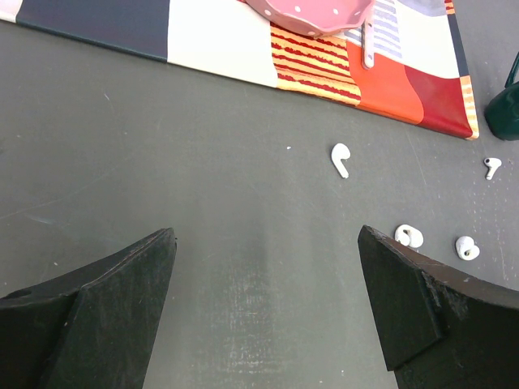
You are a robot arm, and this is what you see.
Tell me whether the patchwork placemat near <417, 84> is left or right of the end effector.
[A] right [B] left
A
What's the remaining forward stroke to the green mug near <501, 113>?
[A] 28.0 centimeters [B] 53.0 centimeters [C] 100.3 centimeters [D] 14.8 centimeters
A
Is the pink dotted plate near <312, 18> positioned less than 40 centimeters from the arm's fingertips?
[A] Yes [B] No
A
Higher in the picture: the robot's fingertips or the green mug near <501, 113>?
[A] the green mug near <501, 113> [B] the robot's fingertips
A
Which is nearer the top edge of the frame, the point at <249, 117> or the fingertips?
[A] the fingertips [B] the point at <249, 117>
B
